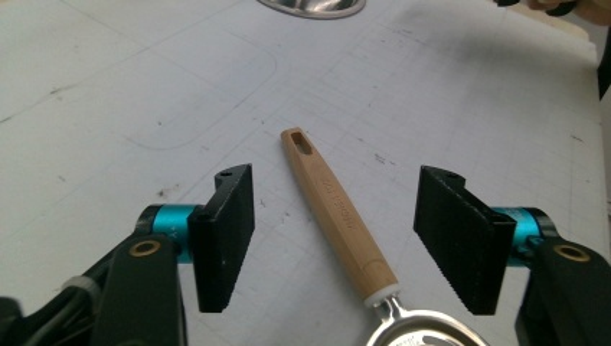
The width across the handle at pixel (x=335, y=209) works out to 0.9 in.
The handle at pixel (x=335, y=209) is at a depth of 6.9 in.
